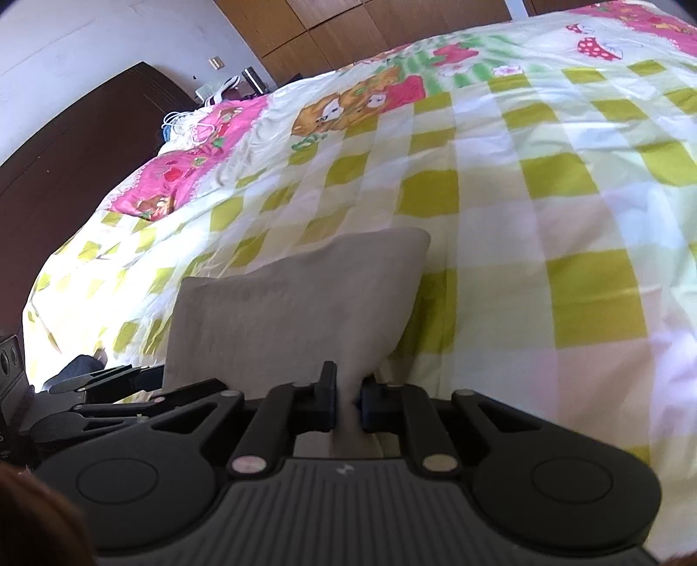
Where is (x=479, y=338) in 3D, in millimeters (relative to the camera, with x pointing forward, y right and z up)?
(163, 74, -25)

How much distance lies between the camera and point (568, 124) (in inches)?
8.71

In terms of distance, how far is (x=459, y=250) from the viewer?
20.4cm

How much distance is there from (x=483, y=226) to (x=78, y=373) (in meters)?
0.567

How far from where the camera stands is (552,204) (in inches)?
7.30

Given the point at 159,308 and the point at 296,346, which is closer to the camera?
the point at 296,346

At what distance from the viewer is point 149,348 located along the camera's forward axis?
13.60 inches

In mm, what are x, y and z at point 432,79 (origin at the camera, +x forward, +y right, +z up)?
(423, 142, 340)

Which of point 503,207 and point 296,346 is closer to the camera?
point 296,346

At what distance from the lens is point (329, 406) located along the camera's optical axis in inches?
3.62

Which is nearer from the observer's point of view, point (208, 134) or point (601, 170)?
point (601, 170)

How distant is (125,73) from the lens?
915mm

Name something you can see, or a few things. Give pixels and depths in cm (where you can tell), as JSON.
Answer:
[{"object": "pants", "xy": [296, 314], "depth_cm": 17.7}, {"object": "dark headboard", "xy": [65, 174]}]

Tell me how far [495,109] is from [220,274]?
0.369 metres

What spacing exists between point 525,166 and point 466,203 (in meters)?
0.065

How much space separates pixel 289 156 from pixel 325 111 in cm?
18.3

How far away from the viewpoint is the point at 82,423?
126 millimetres

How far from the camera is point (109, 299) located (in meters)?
0.496
